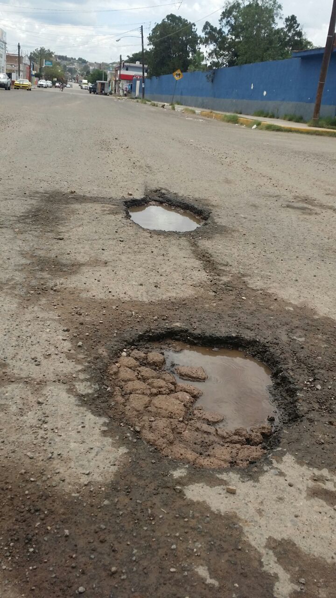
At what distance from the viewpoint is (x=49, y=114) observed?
64.8 feet

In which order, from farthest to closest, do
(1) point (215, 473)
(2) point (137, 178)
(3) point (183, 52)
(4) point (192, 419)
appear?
1. (3) point (183, 52)
2. (2) point (137, 178)
3. (4) point (192, 419)
4. (1) point (215, 473)

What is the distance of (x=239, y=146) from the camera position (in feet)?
48.0

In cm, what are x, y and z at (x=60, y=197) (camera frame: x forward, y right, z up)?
(664, -142, 134)

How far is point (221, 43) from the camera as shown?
51312 mm

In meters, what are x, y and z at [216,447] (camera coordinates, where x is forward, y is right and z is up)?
(2.51, 0.24, -0.74)

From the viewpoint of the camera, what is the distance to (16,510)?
1963 millimetres

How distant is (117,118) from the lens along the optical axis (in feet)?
70.7

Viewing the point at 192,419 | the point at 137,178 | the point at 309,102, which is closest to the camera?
the point at 192,419

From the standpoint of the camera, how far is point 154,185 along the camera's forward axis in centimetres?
772

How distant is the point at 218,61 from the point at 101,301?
176 feet

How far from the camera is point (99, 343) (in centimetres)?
323

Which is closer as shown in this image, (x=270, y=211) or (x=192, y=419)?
(x=192, y=419)

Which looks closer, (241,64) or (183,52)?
(241,64)

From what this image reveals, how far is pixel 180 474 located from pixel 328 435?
85cm

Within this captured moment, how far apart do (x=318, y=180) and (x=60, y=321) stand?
733cm

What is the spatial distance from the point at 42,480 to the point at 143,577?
616mm

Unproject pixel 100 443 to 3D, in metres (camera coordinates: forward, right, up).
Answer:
(2.36, -0.32, -0.68)

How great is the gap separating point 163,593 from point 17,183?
253 inches

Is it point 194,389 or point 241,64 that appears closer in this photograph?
point 194,389

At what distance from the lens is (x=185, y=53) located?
71500 mm

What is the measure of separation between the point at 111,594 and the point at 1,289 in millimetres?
2601

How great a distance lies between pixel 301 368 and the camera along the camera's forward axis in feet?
10.5
